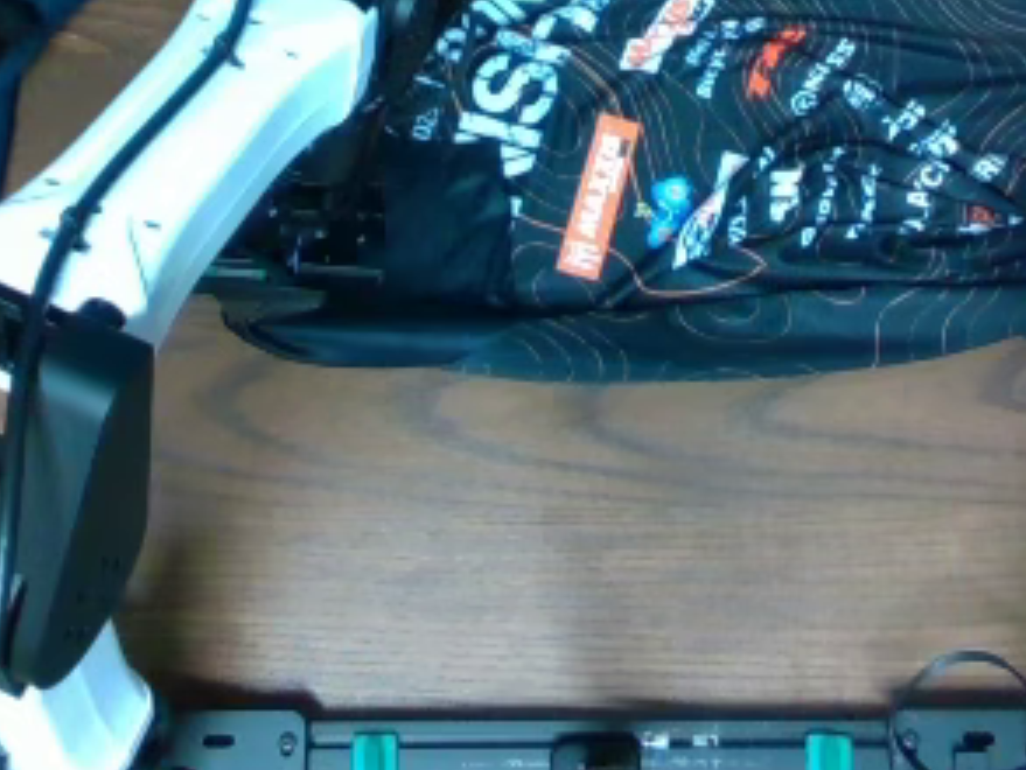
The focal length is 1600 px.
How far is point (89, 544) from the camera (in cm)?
46.8
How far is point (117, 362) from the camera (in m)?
0.445
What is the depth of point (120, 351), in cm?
44.8
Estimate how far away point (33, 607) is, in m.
0.459
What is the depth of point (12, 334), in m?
0.474
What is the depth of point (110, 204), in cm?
48.9
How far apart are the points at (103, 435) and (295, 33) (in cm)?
17.3
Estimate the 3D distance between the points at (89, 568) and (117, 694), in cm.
20.5
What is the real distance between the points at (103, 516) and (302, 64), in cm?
16.9
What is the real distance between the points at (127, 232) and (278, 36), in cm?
10.4
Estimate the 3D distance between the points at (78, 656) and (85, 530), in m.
0.067
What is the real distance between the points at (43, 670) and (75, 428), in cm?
8.6
